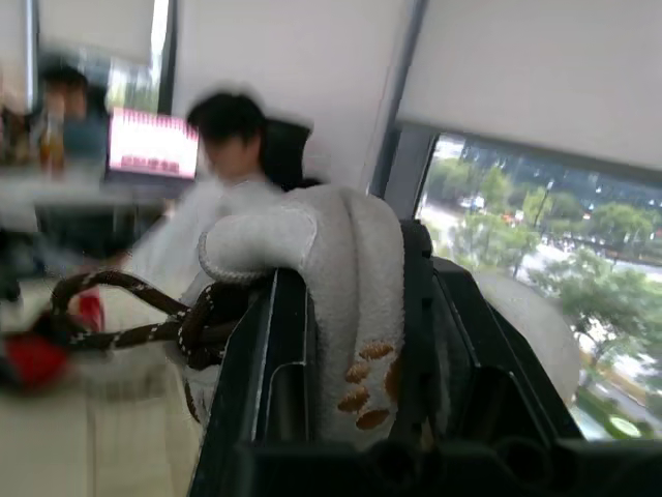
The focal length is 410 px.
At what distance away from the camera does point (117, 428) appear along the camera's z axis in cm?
43.1

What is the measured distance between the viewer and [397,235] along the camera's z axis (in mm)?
82

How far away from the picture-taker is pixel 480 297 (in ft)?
0.238

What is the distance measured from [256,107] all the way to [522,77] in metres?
0.580

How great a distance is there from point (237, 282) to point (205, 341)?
1.07 inches

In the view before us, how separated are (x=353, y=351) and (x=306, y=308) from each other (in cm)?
1.4

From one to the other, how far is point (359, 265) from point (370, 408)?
0.089 ft

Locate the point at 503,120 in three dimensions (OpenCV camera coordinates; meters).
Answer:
(0.373, -0.269, 0.872)

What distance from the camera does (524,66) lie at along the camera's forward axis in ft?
2.706

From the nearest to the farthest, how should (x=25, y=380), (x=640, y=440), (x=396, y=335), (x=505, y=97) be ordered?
(x=640, y=440) → (x=396, y=335) → (x=25, y=380) → (x=505, y=97)

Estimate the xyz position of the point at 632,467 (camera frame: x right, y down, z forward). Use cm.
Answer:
(3.8, 2.8, 4.9)

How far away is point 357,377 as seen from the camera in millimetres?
75

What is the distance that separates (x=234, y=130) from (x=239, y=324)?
907mm

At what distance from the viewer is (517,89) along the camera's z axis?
84.1 centimetres

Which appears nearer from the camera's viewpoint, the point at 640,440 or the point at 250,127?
the point at 640,440

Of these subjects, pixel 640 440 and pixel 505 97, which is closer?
pixel 640 440

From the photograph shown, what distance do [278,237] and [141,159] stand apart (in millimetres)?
1450

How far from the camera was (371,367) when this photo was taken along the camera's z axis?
2.93 inches

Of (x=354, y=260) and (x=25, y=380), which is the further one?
(x=25, y=380)

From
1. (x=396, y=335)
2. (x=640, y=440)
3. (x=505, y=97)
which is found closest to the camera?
(x=640, y=440)

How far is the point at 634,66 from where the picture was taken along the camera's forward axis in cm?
69.0

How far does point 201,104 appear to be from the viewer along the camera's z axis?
91.1 cm

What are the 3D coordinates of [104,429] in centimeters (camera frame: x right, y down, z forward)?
(-24.2, 19.8, 42.7)
